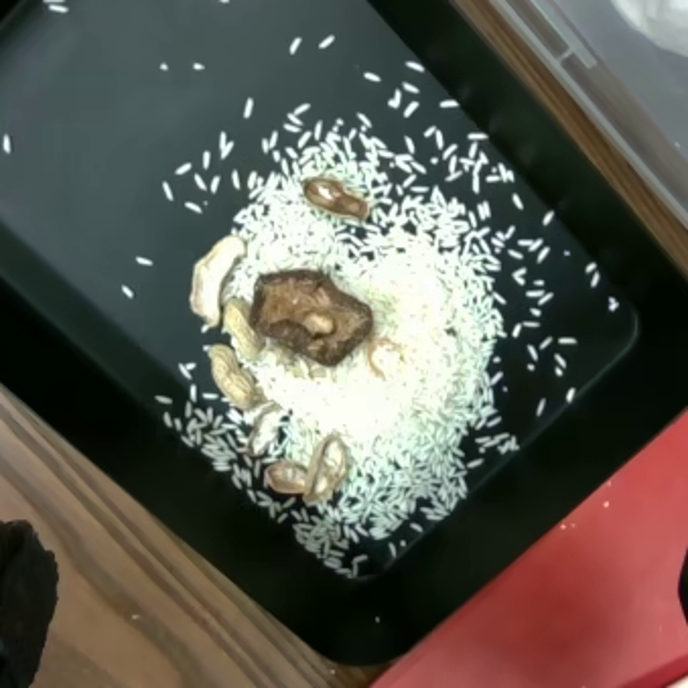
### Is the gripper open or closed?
It looks open.

### Along the gripper's forward direction, how far do the fingertips have left to the scraps @ (309, 313)? Report lengths in cm. Write numbers in words.
fourteen centimetres

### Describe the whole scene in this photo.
A black tray sits on a wood-grain surface, holding a heap of white rice grains with some scattered around it. Peanut shells and a dark brown, rough-looking chunk lie on the rice. A red object is at the lower right, and a clear plastic container is at the upper right.

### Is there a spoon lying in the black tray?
No.

### Before grasping the scraps @ (309, 313), should you move the gripper right? True or false?
false

